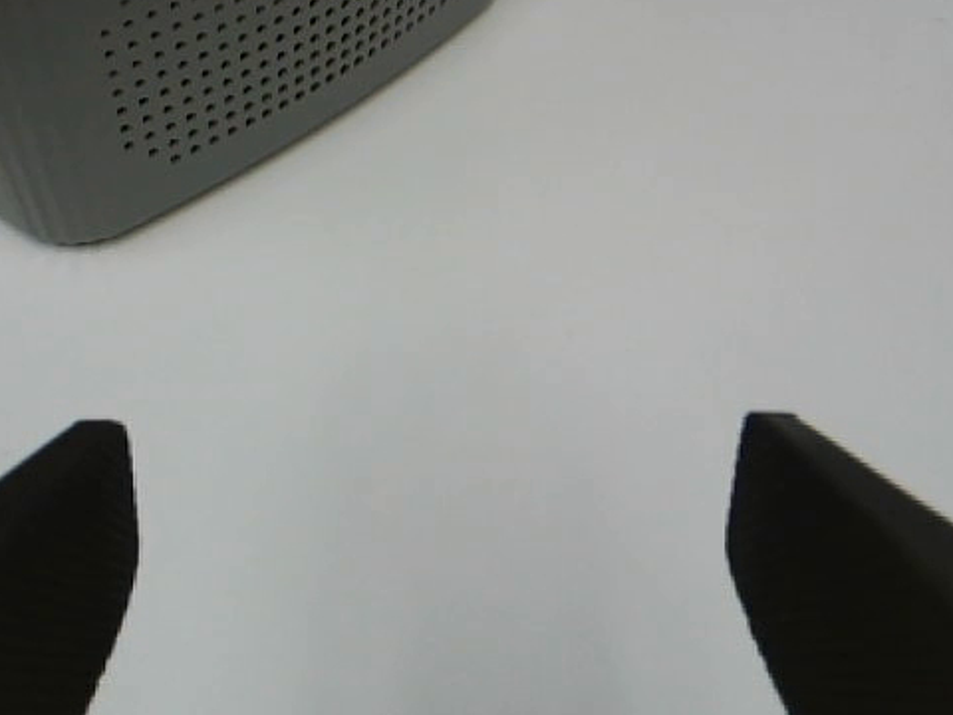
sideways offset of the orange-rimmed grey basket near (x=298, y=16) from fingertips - 5.6cm left
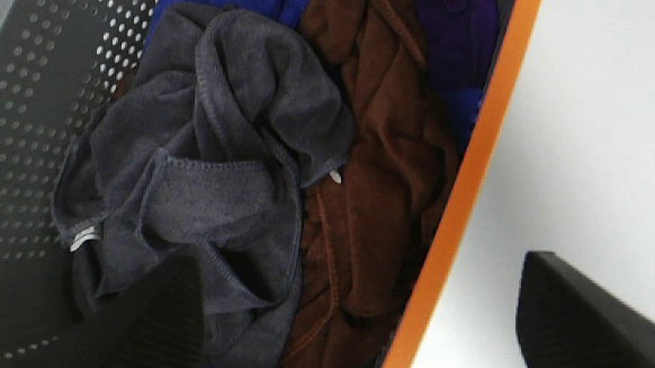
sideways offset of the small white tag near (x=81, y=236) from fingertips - 18.1cm left
